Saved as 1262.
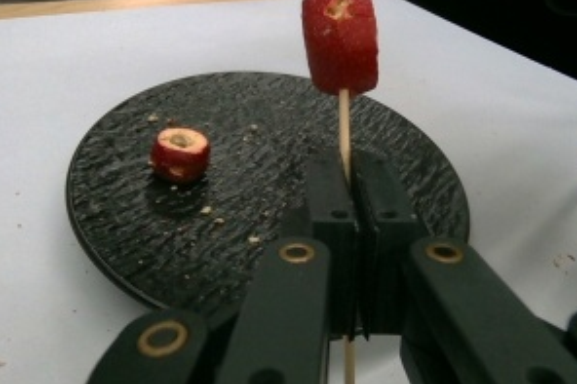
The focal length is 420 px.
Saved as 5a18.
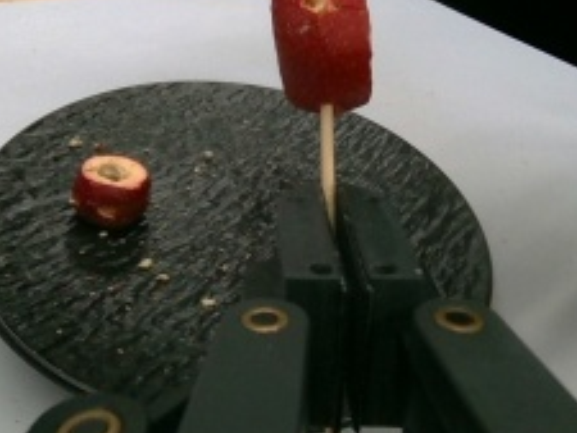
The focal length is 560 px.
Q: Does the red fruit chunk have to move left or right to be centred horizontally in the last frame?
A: Right
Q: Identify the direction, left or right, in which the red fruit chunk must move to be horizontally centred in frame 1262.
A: Right
